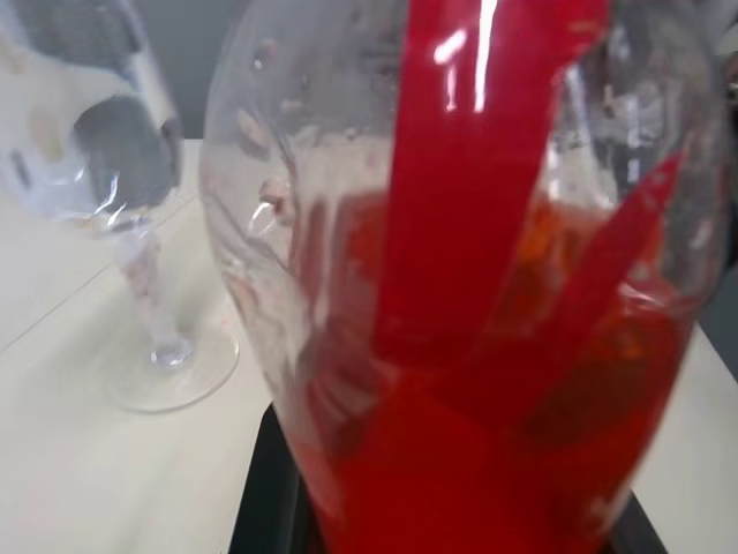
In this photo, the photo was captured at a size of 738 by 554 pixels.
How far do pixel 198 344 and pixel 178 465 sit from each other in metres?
0.081

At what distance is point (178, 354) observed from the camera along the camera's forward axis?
259mm

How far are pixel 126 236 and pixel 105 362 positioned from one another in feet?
0.333

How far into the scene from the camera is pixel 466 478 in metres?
0.055

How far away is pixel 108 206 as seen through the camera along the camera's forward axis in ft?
0.623

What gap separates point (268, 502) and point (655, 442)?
0.690 feet

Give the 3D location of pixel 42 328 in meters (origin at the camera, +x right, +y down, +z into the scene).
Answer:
(-0.214, 0.032, 0.294)

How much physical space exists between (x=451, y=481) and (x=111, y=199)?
7.43 inches

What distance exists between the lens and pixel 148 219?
20.6 centimetres

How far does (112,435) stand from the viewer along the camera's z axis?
219mm

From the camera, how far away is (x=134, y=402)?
23.5cm

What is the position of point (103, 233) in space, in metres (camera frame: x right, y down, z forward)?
(-0.116, -0.020, 0.196)

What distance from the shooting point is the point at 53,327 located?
294 millimetres

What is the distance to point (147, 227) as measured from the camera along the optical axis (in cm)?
20.8

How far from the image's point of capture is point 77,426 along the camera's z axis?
0.737 feet

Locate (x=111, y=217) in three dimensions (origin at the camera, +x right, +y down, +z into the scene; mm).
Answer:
(-110, -26, 193)

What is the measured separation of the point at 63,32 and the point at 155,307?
13.0 cm
